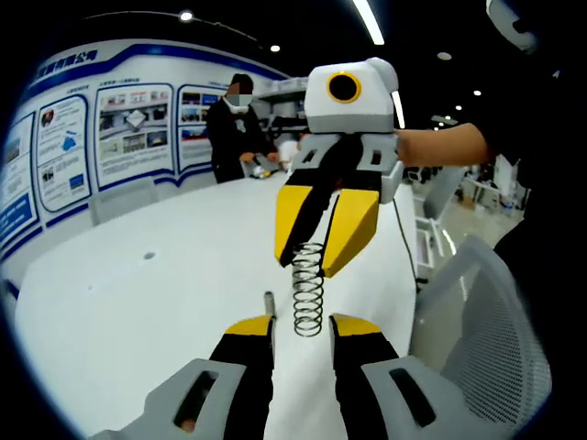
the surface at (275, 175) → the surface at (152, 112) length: 158 cm
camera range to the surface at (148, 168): 156 cm
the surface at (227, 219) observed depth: 65 cm
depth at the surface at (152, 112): 136 cm
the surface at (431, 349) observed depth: 20 cm
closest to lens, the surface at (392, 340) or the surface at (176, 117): the surface at (392, 340)
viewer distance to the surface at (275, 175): 152 cm
